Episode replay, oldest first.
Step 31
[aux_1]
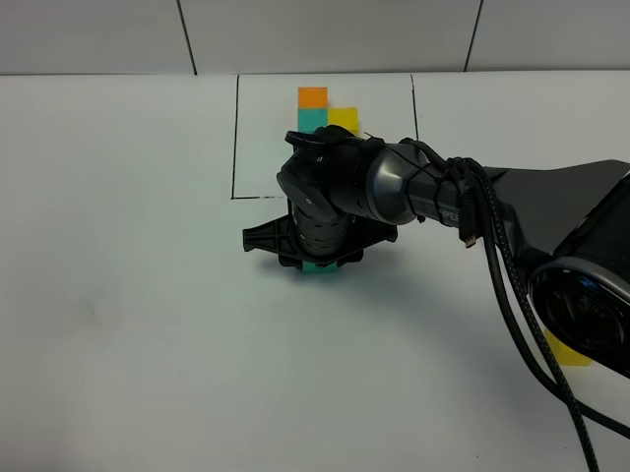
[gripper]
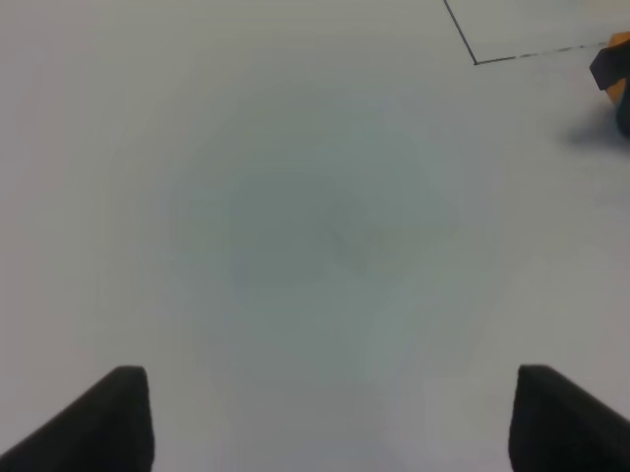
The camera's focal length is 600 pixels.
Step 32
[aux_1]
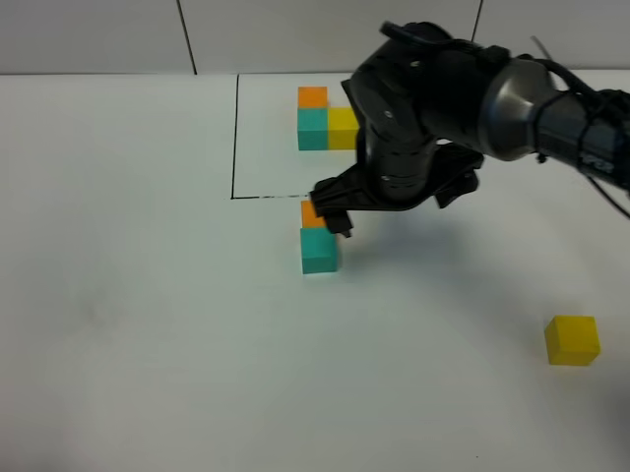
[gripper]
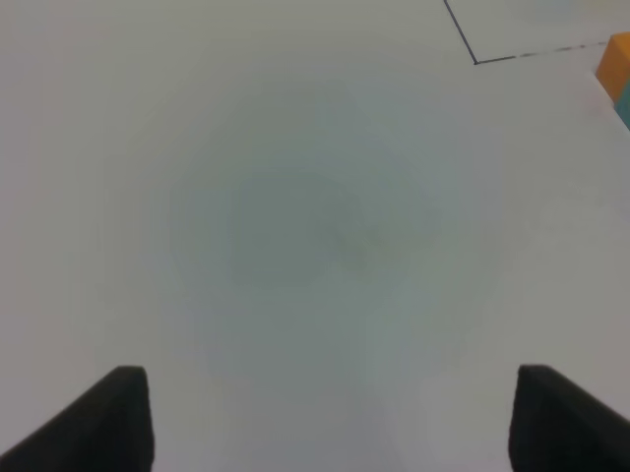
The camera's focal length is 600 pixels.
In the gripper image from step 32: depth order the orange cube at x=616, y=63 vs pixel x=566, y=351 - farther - the orange cube at x=616, y=63
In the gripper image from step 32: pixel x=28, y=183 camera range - 18.0 in
